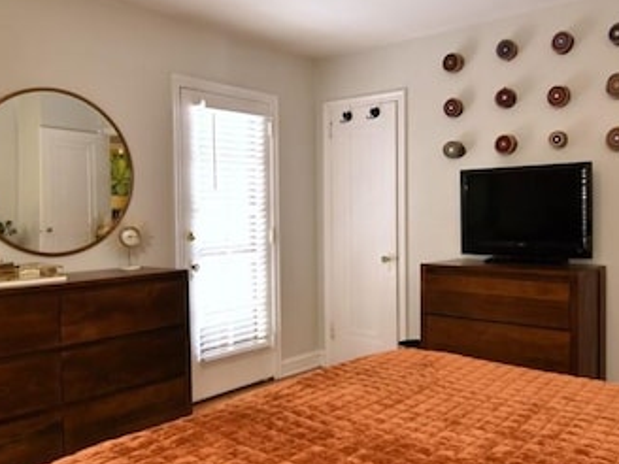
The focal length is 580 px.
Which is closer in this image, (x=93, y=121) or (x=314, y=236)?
(x=93, y=121)

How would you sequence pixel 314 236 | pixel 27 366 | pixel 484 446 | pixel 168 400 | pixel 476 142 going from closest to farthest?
pixel 484 446 < pixel 27 366 < pixel 168 400 < pixel 476 142 < pixel 314 236

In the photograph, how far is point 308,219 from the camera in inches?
185

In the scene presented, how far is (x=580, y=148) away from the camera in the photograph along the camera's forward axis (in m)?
3.41

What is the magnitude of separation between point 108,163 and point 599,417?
285cm

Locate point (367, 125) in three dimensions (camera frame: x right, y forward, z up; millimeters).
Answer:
(449, 4413, 812)

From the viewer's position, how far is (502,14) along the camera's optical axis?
3.62m

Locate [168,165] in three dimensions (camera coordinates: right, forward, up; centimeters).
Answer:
(-88, 376, 43)

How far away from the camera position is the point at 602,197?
10.9 feet

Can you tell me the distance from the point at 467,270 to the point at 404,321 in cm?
104

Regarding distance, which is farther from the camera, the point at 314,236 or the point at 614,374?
the point at 314,236

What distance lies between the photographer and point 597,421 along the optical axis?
5.12ft

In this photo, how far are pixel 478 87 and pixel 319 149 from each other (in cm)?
140

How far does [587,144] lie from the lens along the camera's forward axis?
3378 mm

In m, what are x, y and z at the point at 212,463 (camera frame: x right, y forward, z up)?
(-0.22, 1.37, -0.54)

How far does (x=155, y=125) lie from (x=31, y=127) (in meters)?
0.76

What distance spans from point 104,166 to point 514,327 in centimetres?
249

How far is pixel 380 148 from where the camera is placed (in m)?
4.34

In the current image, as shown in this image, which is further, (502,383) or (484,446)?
(502,383)

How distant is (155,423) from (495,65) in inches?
117

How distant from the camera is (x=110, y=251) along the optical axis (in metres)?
3.48

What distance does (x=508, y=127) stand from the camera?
3696mm

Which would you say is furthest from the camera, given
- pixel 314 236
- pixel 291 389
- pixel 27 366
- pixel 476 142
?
pixel 314 236
